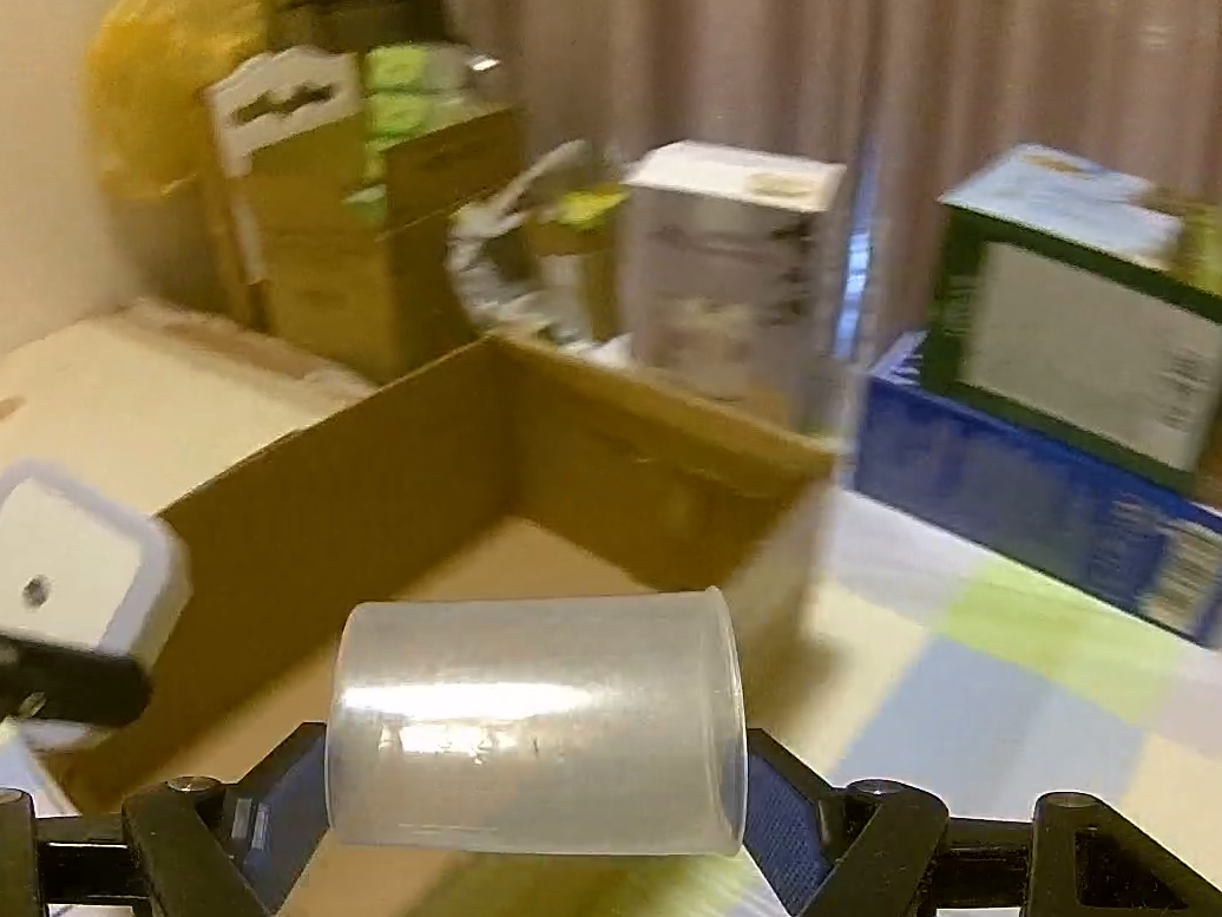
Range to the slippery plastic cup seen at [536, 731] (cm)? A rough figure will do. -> I'd say 13 centimeters.
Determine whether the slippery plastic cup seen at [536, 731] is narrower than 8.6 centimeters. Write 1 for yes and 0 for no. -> 1
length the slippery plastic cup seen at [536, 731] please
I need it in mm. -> Looks like 62 millimeters.
